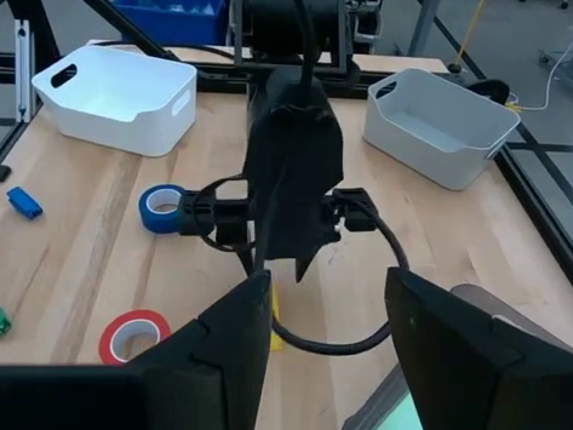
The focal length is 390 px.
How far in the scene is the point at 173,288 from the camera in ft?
1.365

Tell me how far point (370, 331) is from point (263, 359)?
334 millimetres

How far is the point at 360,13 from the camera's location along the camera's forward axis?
2.109 m

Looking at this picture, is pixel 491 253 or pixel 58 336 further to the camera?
pixel 491 253

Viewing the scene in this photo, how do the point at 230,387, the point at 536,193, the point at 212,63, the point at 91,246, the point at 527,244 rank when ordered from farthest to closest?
1. the point at 212,63
2. the point at 536,193
3. the point at 527,244
4. the point at 91,246
5. the point at 230,387

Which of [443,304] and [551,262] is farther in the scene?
[551,262]

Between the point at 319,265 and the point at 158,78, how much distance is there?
0.386m

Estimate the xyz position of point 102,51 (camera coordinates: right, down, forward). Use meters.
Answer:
(-0.285, -0.253, 0.608)

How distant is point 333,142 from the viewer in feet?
0.784

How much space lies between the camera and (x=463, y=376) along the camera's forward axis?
0.066 metres

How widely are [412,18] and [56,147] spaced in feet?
10.156

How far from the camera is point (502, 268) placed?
0.465 metres

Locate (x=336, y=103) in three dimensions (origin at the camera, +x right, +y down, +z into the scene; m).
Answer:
(0.089, -0.198, 0.697)

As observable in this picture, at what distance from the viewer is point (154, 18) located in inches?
82.15

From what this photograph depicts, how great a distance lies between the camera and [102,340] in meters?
0.347

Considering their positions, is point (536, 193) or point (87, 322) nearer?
point (87, 322)

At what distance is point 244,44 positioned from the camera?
27.6 centimetres

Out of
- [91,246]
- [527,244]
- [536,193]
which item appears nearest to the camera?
[91,246]

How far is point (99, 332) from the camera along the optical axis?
0.377 meters

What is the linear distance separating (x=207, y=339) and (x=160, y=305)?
362 millimetres

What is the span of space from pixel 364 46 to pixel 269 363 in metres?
2.185

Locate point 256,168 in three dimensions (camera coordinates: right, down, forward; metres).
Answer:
(-0.019, -0.029, 0.245)

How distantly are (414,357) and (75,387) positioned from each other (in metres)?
0.071
